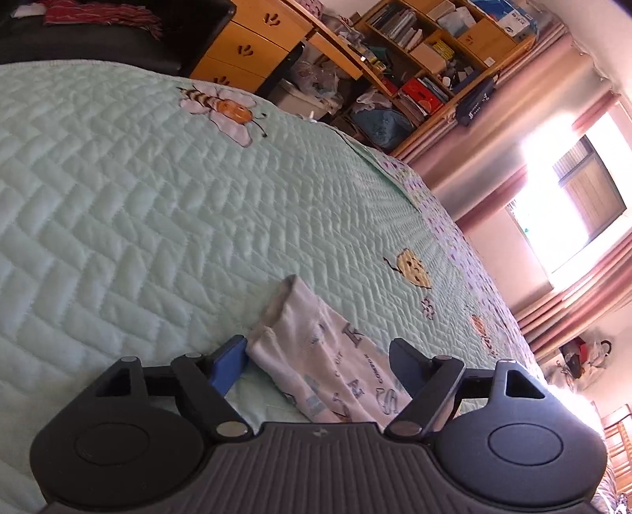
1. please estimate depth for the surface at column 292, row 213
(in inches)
10.9 in
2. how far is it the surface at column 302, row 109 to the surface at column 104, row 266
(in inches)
71.2 in
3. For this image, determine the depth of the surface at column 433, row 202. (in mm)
1197 mm
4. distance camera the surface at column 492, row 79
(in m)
1.414 m
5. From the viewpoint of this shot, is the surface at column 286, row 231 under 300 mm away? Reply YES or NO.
YES
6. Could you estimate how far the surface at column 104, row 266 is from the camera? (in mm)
113 mm
